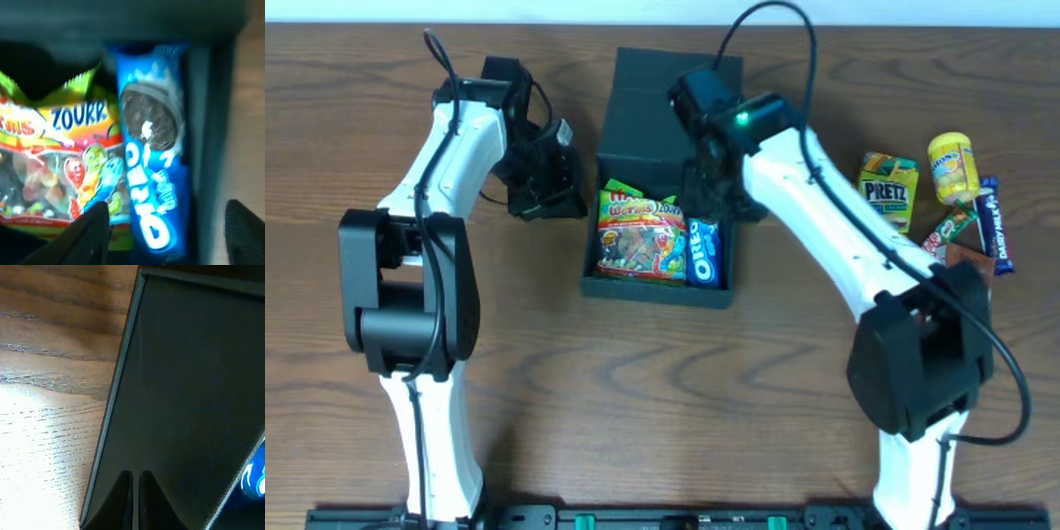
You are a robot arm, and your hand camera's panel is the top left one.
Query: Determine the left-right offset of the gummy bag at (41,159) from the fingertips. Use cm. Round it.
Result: From here, 8 centimetres left.
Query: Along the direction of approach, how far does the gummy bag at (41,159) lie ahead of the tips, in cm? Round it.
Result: Looks like 7 centimetres.
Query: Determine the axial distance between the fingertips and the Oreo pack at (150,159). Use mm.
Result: About 65 millimetres.
